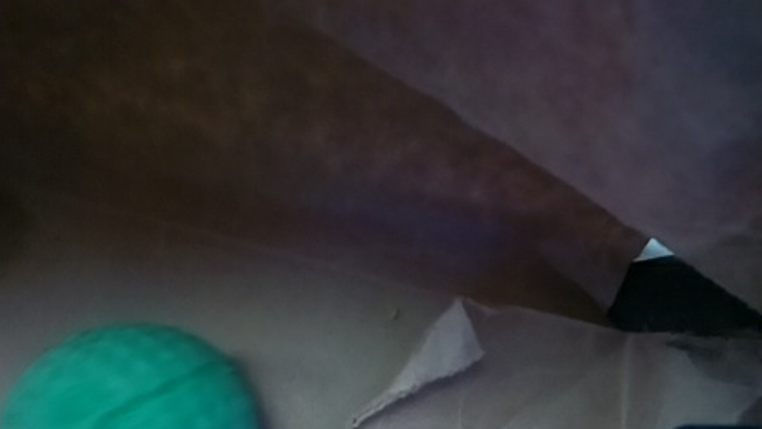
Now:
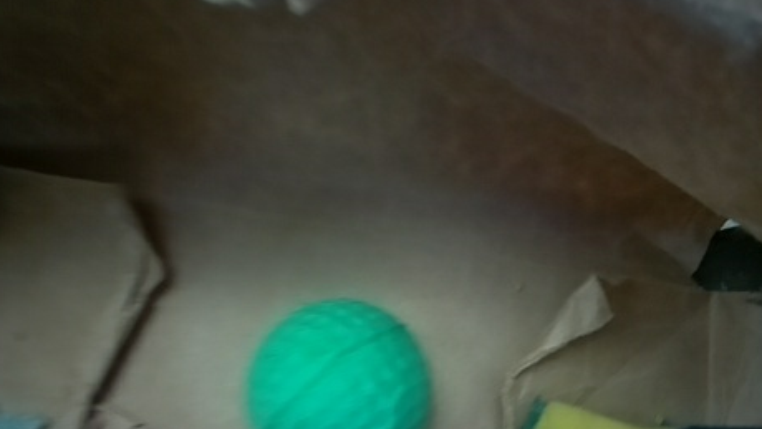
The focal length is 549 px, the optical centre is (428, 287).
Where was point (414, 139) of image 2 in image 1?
[271, 124]
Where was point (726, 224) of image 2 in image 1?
[648, 248]
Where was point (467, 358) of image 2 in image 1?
[322, 399]
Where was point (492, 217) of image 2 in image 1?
[369, 228]
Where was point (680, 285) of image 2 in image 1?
[586, 323]
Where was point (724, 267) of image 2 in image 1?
[646, 306]
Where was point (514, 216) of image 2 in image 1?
[395, 228]
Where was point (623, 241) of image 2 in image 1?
[525, 267]
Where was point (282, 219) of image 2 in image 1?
[112, 212]
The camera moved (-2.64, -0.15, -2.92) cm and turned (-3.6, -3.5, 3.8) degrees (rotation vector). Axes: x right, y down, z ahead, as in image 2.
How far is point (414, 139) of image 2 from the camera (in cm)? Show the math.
Match in image 1: (271, 124)
Lens distortion: small
Without the rotation = (271, 124) rotated by (3.6, 3.5, -3.8) degrees = (292, 99)
Shift in x = 292 - 414 = -122 px
Pixels from centre = 292 - 428 = -136 px
Depth = (focal length * move right - pixels from centre * move ahead) / shift = (549 * (-2.64) - (-136) * (-2.92)) / (-122) = (-1449.36 - 397.12) / (-122) = -1846.48 / (-122) = 15.1 cm
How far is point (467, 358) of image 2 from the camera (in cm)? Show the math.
Match in image 1: (322, 399)
Lens distortion: small
Without the rotation = (322, 399) rotated by (3.6, 3.5, -3.8) degrees = (364, 368)
Shift in x = 364 - 467 = -103 px
Pixels from centre = 364 - 428 = -64 px
Depth = (focal length * move right - pixels from centre * move ahead) / shift = (549 * (-2.64) - (-64) * (-2.92)) / (-103) = (-1449.36 - 186.88) / (-103) = -1636.24 / (-103) = 15.9 cm
